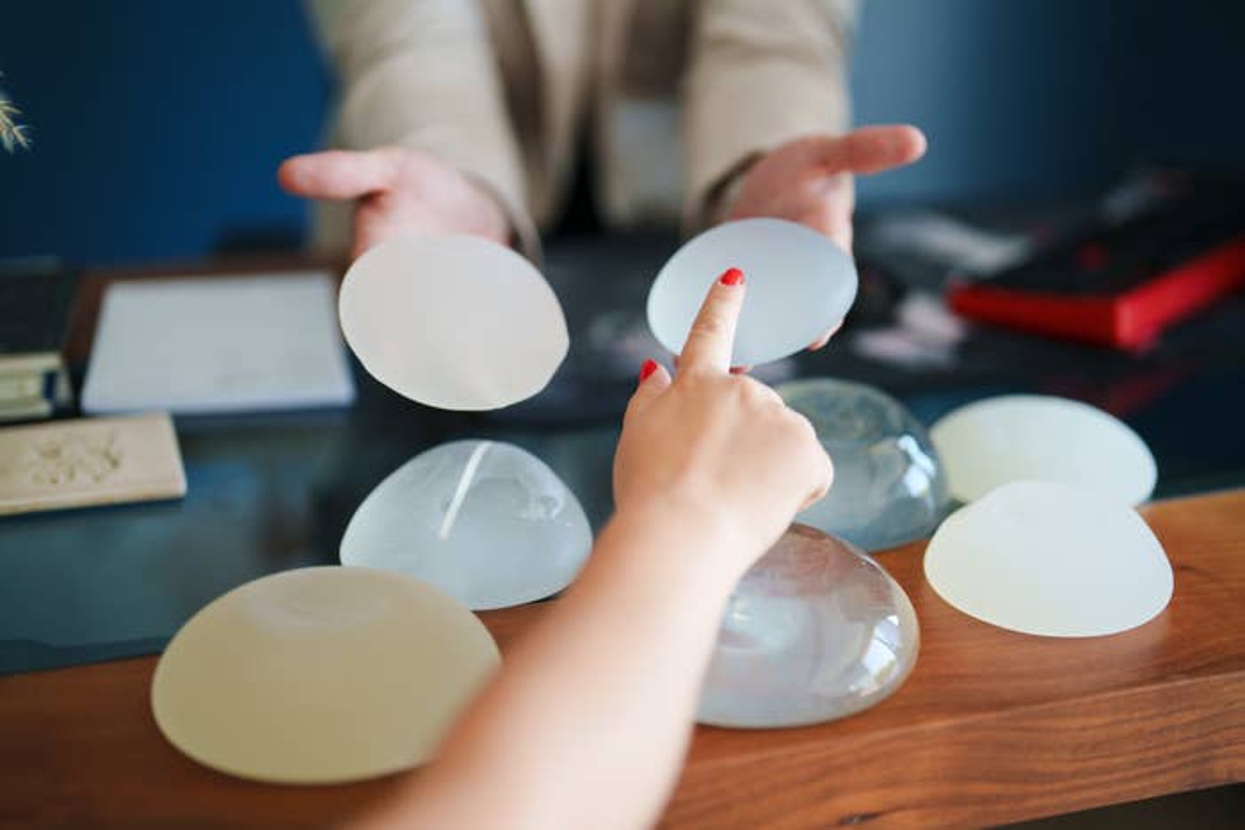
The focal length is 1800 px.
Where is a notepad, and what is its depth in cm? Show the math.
Position in the image: (217, 347)
Edges: (93, 351), (342, 343)
Size in the image = √((342 - 93)² + (351 - 343)²) = 249 px
Physical size ≈ 14.5 cm
Depth = focal length · physical size / size in the image = 1800 · 14.5 / 249 = 104.8 cm
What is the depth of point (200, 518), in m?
0.877
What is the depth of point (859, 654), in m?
0.736
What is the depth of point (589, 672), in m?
0.642
